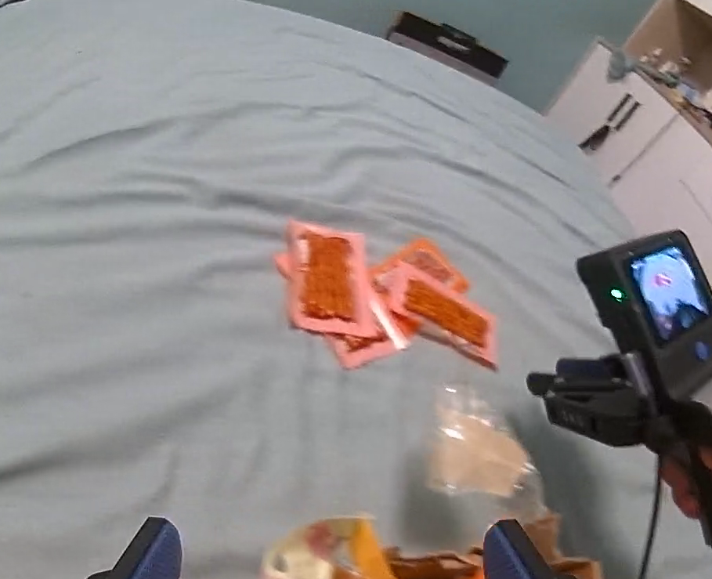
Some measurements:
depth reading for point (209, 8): 72.2 cm
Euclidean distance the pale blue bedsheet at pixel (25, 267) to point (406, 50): 85.7 cm
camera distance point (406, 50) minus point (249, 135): 43.7 cm
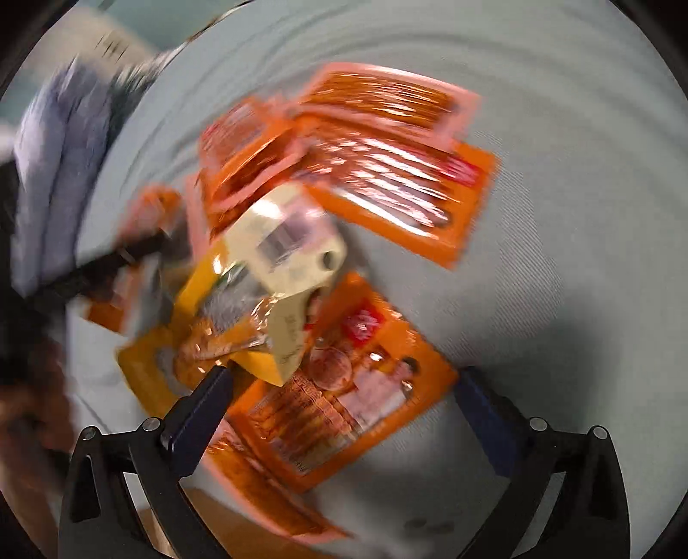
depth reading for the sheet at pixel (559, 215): 11.9 cm
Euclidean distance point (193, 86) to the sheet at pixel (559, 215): 58.9 cm
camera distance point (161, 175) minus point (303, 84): 7.7 cm
